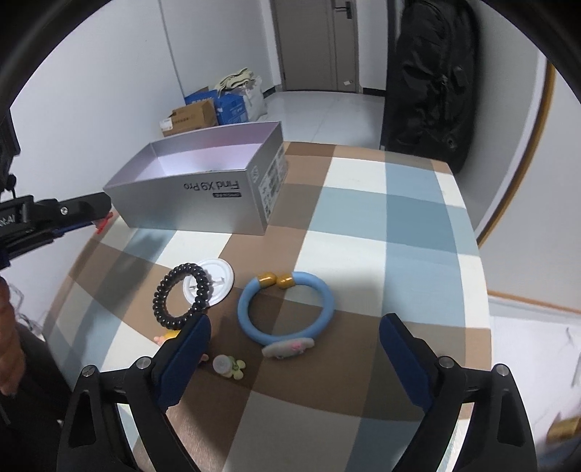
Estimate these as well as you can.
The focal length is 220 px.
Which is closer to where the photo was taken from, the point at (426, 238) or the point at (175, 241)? The point at (426, 238) is closer to the camera.
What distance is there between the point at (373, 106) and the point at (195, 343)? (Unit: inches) It comes to 82.1 inches.
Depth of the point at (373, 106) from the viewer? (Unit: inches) Depth: 61.2 inches.
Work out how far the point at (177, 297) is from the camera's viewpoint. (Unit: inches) I'd say 6.0 inches.
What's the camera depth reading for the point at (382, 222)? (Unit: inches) About 6.9 inches.
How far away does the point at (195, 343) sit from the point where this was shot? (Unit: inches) About 3.5 inches.
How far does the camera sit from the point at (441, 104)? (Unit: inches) Roughly 10.1 inches.
